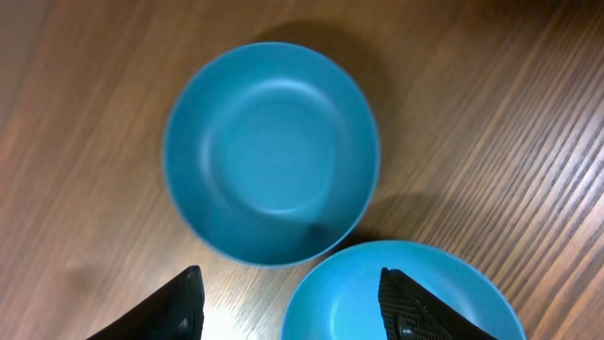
(1) I need the width of the light blue bowl near 271,146. Answer in metres.
Solution: 0.198
(2) Give me the range from the camera to the light blue bowl near 271,146. Answer in metres.
Solution: 0.317
